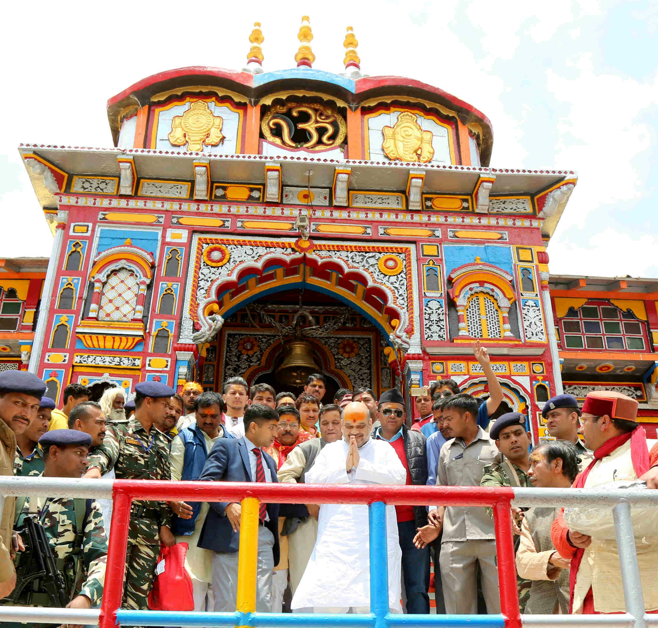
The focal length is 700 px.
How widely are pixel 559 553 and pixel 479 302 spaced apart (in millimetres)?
7294

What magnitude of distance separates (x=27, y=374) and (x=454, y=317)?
768 cm

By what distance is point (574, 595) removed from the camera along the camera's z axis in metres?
3.21

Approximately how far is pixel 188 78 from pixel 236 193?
239cm

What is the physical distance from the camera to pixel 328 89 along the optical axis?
1179 centimetres

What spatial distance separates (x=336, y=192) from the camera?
10.7m

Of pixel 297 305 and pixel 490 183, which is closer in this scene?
pixel 490 183

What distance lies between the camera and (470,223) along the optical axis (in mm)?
10867

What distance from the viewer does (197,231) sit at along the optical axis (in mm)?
10469

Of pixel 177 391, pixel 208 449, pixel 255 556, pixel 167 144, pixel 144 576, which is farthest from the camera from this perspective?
pixel 167 144

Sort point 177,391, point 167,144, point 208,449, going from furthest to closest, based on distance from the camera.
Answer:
point 167,144
point 177,391
point 208,449

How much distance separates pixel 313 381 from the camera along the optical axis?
290 inches

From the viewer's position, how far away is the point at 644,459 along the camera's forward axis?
10.3ft

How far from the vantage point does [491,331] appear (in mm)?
10180

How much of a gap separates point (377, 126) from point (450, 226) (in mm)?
2225

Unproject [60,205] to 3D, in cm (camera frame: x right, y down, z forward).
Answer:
(-400, -162, 1045)

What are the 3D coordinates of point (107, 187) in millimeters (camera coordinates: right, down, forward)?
(-3362, -1914, 10656)

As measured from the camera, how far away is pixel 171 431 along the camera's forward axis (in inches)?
239

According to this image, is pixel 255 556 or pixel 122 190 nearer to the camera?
pixel 255 556

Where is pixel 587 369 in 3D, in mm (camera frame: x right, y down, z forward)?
(4572, 986, 12453)

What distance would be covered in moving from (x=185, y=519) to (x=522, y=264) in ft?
25.0

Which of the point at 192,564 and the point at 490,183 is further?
the point at 490,183

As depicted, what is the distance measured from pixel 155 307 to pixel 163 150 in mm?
2385
